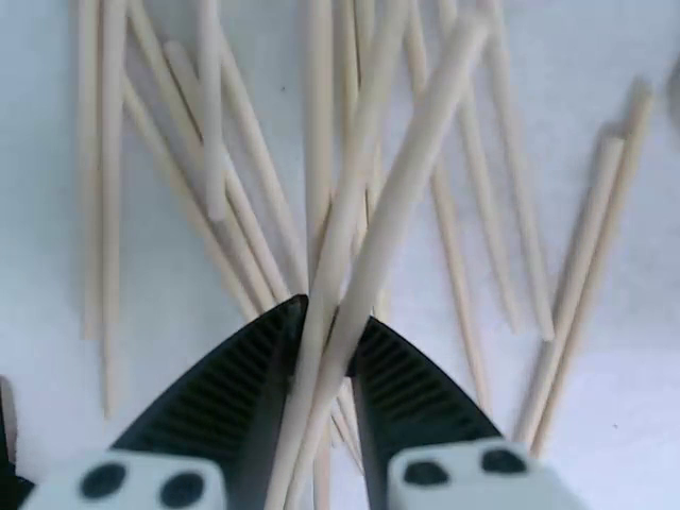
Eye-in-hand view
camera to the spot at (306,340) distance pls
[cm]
12.5cm
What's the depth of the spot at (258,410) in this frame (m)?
0.094m
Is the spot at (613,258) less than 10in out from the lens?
yes
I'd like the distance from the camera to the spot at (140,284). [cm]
17.8cm
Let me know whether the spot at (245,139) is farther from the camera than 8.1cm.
yes
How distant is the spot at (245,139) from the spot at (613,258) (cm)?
12.9cm
